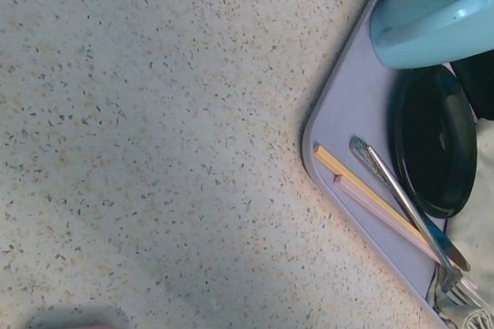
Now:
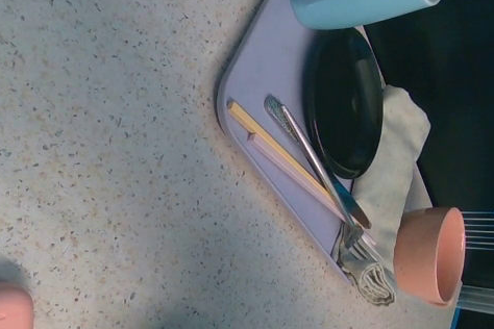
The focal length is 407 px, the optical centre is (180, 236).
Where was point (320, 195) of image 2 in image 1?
[412, 236]
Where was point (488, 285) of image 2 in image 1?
out of view
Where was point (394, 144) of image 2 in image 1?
[492, 180]
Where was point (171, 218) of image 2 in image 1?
[259, 262]
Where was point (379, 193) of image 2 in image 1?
[478, 232]
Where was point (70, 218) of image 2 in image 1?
[164, 263]
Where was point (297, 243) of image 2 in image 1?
[388, 286]
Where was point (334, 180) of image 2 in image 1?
[426, 220]
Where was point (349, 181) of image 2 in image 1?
[443, 221]
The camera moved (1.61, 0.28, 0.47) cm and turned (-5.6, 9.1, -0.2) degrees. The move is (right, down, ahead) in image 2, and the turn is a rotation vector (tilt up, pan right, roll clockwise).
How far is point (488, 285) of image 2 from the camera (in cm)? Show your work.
Same point in image 1: out of view, so can't triangulate
Estimated depth ≈ 80.1 cm
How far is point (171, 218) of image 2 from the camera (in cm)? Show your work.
Same point in image 1: (259, 262)
Lens distortion: small
With the camera's turn undone = (259, 262) rotated by (5.6, -9.1, 0.2) degrees = (193, 222)
Shift in x = 193 - 171 = 22 px
Pixels from centre = 193 - 180 = 13 px
Depth = (focal length · move right - pixels from centre · move ahead) / shift = (407 · 1.61 - 13 · 0.47) / 22 = (655.27 - 6.11) / 22 = 649.16 / 22 = 29.5 cm
